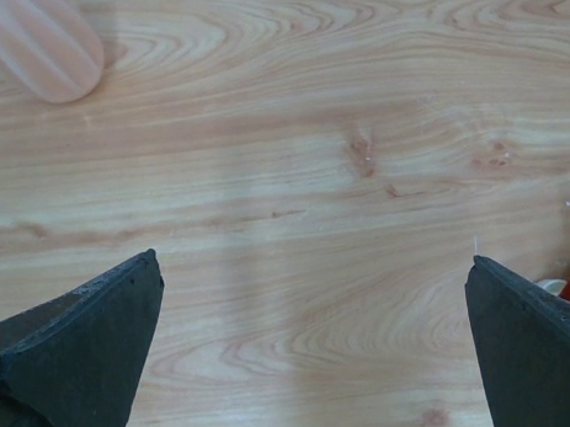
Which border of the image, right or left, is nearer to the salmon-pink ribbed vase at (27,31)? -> left
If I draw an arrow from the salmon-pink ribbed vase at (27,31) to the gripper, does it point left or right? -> right
